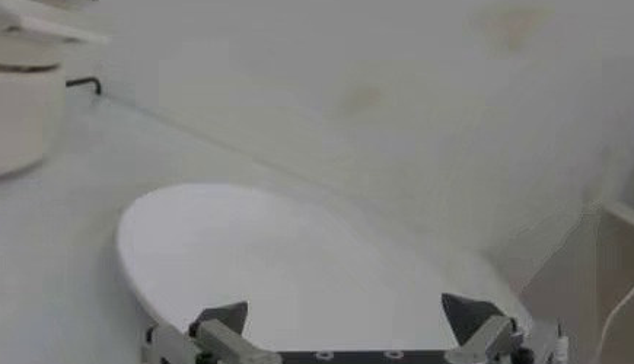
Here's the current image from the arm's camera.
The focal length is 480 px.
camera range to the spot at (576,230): 74cm.
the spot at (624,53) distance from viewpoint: 67cm.
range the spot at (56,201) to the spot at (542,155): 64cm.
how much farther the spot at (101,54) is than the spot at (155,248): 35cm.
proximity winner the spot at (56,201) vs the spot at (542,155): The spot at (56,201).
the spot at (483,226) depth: 74cm.
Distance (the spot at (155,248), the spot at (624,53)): 68cm.
